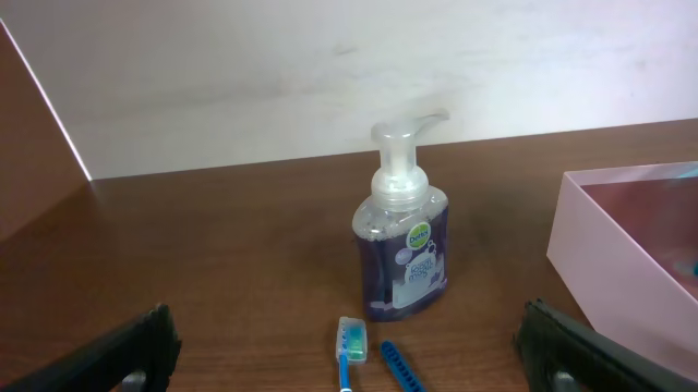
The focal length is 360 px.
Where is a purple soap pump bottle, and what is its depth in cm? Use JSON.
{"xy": [398, 223], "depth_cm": 25.4}
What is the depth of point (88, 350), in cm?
6.9
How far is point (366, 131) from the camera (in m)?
0.615
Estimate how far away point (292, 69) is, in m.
0.566
